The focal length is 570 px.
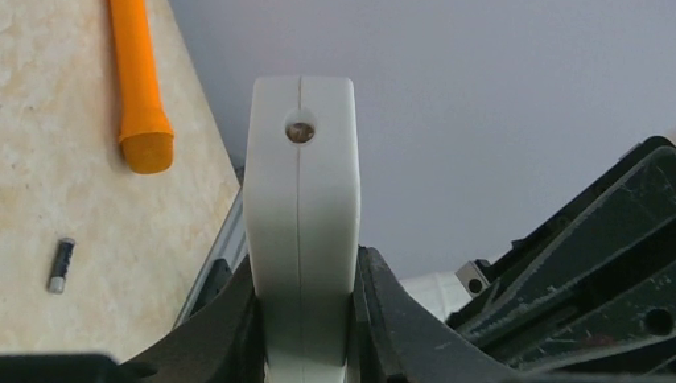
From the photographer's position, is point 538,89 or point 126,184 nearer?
point 126,184

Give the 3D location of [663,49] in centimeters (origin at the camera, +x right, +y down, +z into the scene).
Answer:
(40.0, -17.5, 71.2)

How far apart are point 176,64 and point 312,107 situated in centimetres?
61.3

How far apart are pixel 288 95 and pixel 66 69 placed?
42.9 centimetres

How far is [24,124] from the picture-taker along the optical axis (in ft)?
1.327

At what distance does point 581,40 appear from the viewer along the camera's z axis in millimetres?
715

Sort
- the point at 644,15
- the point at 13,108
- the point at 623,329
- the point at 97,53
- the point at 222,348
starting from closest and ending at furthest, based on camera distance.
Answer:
1. the point at 222,348
2. the point at 623,329
3. the point at 13,108
4. the point at 97,53
5. the point at 644,15

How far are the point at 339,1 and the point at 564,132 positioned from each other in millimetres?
347

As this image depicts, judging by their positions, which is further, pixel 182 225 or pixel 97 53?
pixel 182 225

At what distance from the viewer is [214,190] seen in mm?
709

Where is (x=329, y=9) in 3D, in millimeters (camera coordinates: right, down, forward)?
(-12, -231, 722)

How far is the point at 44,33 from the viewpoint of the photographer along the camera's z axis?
0.442m

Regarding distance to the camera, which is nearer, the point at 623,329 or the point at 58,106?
the point at 623,329

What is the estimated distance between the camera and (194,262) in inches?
24.69

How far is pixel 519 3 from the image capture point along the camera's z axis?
0.699 metres

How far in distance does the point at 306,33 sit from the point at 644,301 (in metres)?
0.627

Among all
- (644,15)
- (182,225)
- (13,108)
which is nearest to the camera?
(13,108)

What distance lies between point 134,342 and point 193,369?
0.458 m

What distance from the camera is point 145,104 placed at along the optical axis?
1.683ft

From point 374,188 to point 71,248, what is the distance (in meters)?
0.498

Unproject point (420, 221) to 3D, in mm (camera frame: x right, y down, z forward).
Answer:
(123, 44, 867)

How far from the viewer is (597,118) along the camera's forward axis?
76.4cm

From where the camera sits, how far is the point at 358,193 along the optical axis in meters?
0.096
